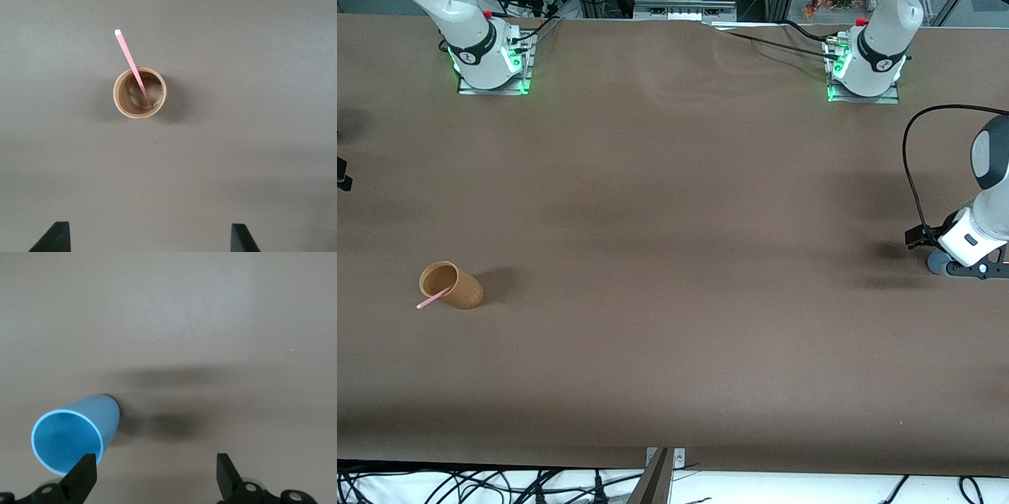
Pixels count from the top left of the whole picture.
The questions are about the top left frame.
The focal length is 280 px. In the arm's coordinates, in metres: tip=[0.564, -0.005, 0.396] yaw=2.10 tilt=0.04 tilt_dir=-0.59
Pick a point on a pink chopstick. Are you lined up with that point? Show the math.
Pink chopstick: at (133, 66)
Going straight down, the gripper lands at: (170, 133)
Error right in the image ~ -0.048 m
Error up in the image ~ 0.120 m
Image right, in the arm's axes = (cos(yaw), sin(yaw)) = (cos(2.10), sin(2.10)) = (-0.505, 0.863)
Image up, in the arm's axes = (-sin(yaw), cos(yaw)) = (-0.863, -0.505)
Move = error right * image right + error up * image up = -0.048 * (-0.505, 0.863) + 0.120 * (-0.863, -0.505) = (-0.079, -0.102) m
New position = tip + move = (0.564, -0.005) + (-0.079, -0.102) = (0.485, -0.107) m
Length of the move = sqrt((-0.079)**2 + (-0.102)**2) = 0.129 m
Lined up (within 0.02 m)? 0.129 >= 0.02, so no
